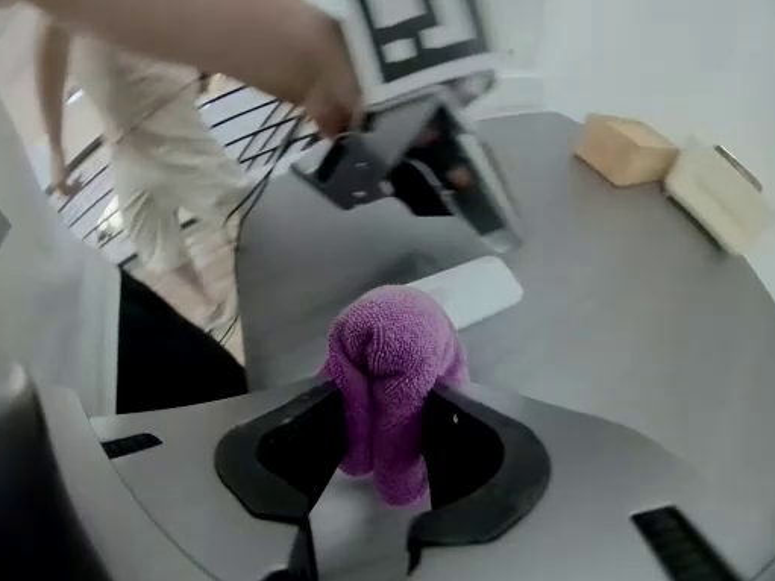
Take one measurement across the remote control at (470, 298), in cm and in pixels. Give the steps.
Real span ≈ 5.1 cm
Opposite edges: (457, 265), (479, 320)
Span in the image = √((479 − 457)² + (320 − 265)²) = 59 px
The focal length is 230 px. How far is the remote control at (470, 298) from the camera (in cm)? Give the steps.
Distance = focal length × real span / span in the image = 230 × 5.1 / 59 = 19.9 cm
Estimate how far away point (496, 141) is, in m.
0.36
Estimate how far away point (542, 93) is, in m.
0.44
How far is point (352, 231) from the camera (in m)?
0.26
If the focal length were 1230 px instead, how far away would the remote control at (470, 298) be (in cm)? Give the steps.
Distance = focal length × real span / span in the image = 1230 × 5.1 / 59 = 106.3 cm
